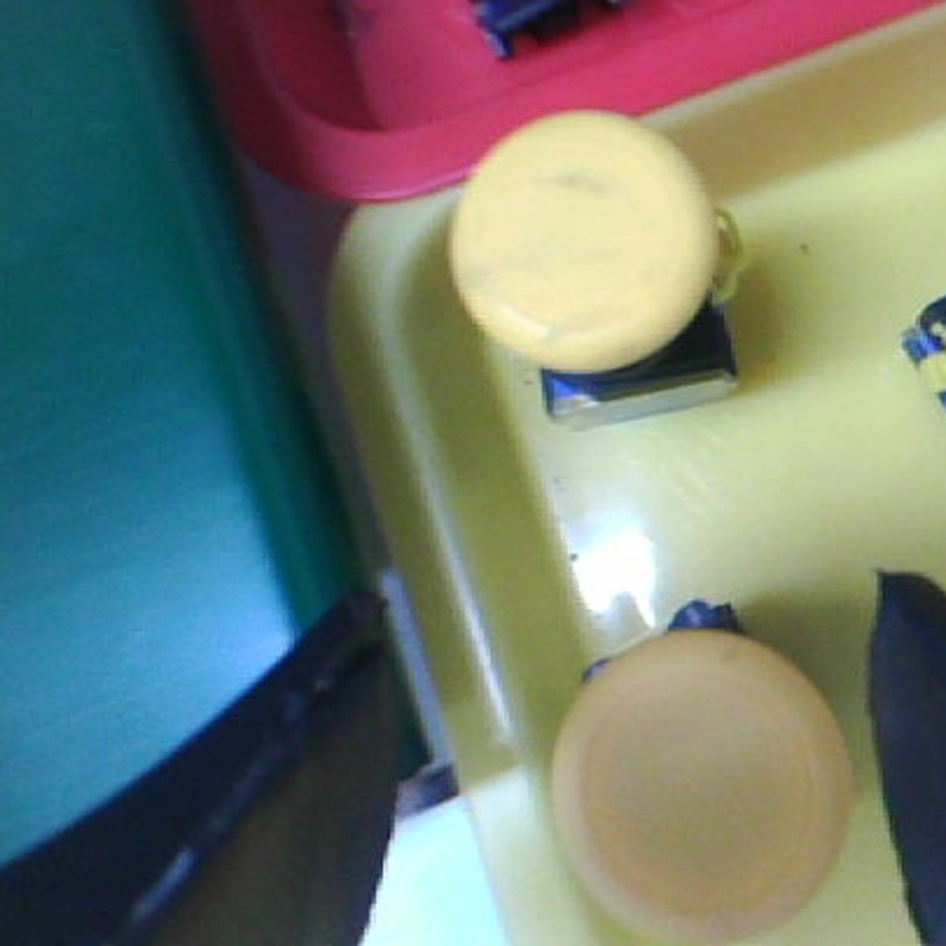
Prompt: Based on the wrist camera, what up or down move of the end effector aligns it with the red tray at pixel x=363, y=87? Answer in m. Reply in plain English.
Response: Offset is 0.038 metres up.

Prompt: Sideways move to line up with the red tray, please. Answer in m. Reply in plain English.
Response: Something like 0.061 metres left.

